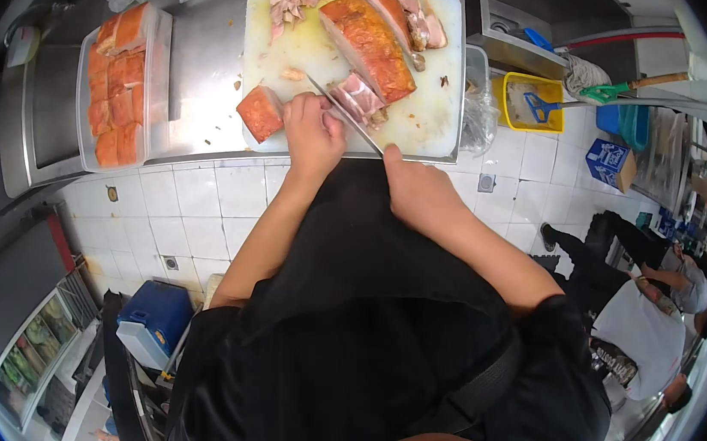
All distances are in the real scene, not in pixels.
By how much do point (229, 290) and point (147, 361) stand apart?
1458 mm

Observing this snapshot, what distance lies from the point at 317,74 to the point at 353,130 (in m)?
0.125

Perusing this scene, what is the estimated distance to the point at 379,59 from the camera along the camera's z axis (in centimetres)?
34.0

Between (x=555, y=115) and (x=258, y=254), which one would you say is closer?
(x=258, y=254)

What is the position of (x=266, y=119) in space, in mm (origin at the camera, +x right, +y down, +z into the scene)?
(-129, -152, 359)

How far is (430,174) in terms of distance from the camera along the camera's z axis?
31.0 centimetres

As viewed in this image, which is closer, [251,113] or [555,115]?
[251,113]

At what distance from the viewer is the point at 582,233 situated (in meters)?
1.572

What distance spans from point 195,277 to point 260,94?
5.479ft

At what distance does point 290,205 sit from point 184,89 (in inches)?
13.97

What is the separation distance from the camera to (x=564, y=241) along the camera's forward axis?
1581 mm

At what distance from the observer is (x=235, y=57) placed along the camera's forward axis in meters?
0.387

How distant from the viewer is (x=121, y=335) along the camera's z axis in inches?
40.29

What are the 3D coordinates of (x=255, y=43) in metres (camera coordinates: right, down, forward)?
(-0.167, -0.309, 0.358)

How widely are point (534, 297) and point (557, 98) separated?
1.265 meters

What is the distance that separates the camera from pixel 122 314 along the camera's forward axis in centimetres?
112.2

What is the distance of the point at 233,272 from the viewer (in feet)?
1.137

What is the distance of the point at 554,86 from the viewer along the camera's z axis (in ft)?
3.019

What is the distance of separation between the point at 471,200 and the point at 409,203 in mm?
1323

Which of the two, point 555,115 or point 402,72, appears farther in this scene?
point 555,115

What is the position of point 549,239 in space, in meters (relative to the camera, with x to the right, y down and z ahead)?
(1.459, 0.134, 1.560)
